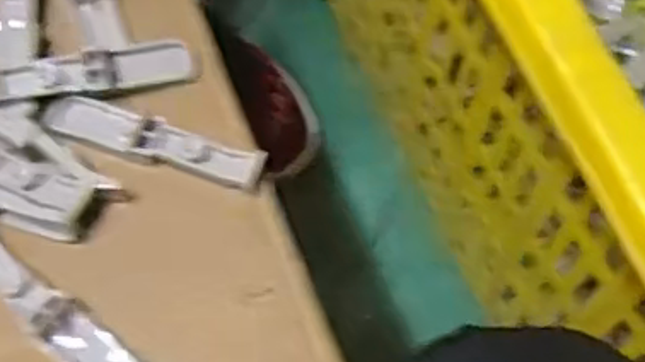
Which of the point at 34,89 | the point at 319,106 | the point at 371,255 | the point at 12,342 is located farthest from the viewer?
the point at 319,106

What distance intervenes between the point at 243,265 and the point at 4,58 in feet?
0.481

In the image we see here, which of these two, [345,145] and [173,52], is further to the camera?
[345,145]

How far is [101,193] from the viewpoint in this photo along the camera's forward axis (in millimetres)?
423

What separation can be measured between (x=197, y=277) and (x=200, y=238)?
19 millimetres

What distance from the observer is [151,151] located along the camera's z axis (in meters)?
0.436

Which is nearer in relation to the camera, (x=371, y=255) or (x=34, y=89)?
(x=34, y=89)

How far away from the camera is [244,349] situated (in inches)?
15.98

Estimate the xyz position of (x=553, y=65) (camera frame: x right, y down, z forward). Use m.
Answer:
(0.091, -0.045, 0.378)

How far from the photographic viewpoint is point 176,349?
403 mm

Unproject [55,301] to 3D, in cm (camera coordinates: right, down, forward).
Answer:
(-11.2, 5.0, 39.8)

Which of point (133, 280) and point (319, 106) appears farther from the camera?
point (319, 106)

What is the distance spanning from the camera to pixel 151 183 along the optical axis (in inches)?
17.05

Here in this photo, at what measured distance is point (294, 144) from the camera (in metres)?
0.774

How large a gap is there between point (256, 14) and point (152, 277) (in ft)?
1.562

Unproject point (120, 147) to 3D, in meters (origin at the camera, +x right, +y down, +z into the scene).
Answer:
(-0.092, -0.015, 0.434)

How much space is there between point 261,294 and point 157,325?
0.154ft

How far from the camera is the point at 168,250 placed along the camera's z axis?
1.388ft

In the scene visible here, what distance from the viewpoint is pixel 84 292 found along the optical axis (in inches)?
16.08

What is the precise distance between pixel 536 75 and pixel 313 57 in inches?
18.96

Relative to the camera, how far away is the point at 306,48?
33.58 inches

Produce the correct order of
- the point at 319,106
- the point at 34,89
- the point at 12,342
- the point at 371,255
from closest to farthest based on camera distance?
the point at 12,342 → the point at 34,89 → the point at 371,255 → the point at 319,106
